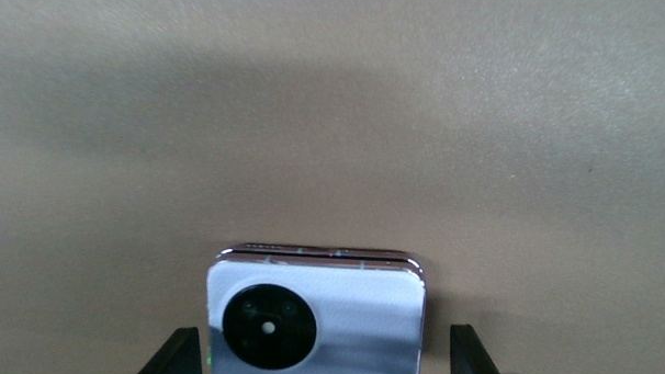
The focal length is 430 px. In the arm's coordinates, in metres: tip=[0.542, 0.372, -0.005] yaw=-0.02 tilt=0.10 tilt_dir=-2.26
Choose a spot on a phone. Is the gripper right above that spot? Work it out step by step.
Phone: at (315, 326)
Where the gripper would land: (325, 333)
Gap right in the image ≈ -0.001 m
Gap up in the image ≈ 0.013 m
Image right, in the arm's axes = (cos(yaw), sin(yaw)) = (cos(-0.02), sin(-0.02)) = (1.000, -0.020)
Image up, in the arm's axes = (-sin(yaw), cos(yaw)) = (0.020, 1.000)
Move = gap right × image right + gap up × image up = -0.001 × (1.000, -0.020) + 0.013 × (0.020, 1.000) = (-0.001, 0.013) m
Goal = tip + move = (0.542, 0.372) + (-0.001, 0.013) = (0.541, 0.385) m
Length of the move = √((-0.001)² + 0.013²) = 0.013 m
Lined up (within 0.02 m)? 0.013 < 0.02, so yes
